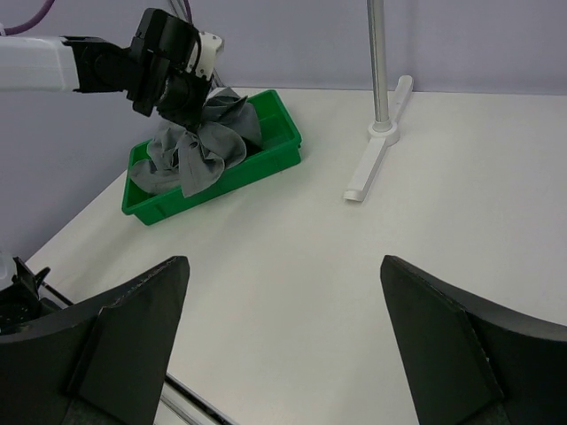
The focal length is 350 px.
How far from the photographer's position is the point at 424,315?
0.341 ft

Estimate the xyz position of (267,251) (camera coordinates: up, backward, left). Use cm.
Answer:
(-5.8, -56.6, 3.1)

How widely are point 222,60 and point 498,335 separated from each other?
108.3 centimetres

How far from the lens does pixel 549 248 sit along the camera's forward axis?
432 millimetres

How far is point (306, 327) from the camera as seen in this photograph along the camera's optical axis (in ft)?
1.506

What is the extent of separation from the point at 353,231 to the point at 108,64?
15.84 inches

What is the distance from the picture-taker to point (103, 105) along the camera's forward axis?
844 millimetres

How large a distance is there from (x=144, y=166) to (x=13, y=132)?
0.943 ft

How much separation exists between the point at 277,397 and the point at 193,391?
0.116 m

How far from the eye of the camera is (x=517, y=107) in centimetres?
62.1

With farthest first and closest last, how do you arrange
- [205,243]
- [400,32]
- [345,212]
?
[400,32]
[205,243]
[345,212]

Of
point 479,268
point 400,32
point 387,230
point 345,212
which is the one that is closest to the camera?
point 479,268

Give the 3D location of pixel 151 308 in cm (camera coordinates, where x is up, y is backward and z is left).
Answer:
(-3.0, -11.0, 4.4)

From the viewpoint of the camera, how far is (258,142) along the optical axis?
2.299 ft

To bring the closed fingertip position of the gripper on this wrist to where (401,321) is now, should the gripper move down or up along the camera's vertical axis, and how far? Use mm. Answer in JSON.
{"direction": "down", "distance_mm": 19}

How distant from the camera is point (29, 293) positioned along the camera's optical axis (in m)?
0.495

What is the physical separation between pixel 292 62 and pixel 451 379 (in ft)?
2.996

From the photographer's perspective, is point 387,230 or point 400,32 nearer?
point 387,230

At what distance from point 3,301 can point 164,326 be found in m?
0.497

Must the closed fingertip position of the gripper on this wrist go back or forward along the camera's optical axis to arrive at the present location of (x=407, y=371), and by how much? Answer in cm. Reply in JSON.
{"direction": "back", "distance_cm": 2.9}

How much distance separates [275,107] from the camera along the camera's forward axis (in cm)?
80.7

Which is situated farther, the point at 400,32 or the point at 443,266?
the point at 400,32

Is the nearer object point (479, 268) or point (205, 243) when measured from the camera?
point (479, 268)

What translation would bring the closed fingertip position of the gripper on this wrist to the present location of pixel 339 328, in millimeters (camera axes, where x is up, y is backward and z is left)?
(-125, -296, -69)

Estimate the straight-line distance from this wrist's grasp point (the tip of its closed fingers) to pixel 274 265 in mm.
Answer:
399

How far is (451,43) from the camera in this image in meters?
0.661

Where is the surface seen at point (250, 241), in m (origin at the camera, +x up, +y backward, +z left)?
(-0.043, -0.593, 0.063)
